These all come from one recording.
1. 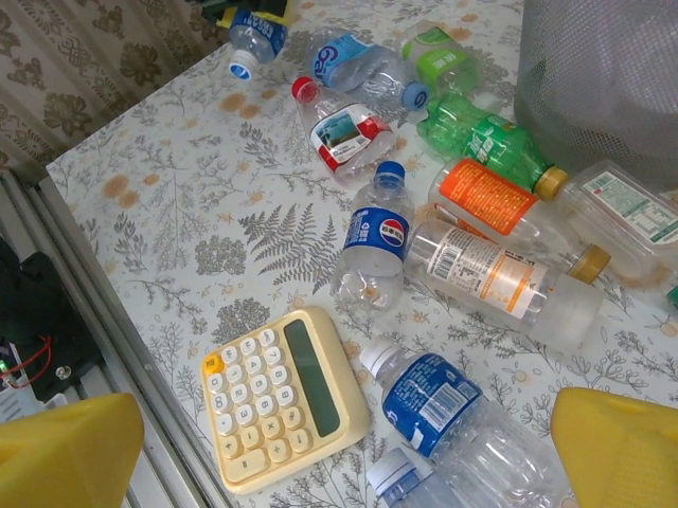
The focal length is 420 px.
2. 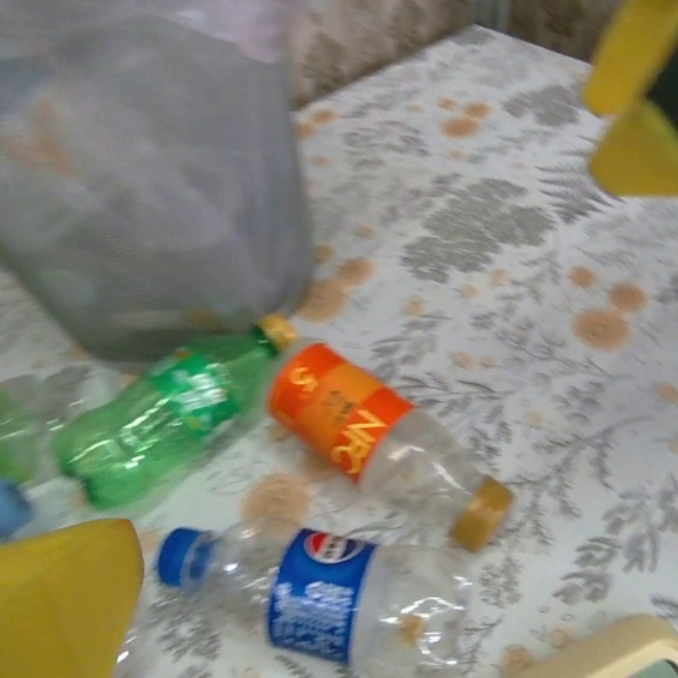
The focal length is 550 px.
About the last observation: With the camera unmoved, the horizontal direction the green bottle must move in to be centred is right.
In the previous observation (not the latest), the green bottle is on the right.
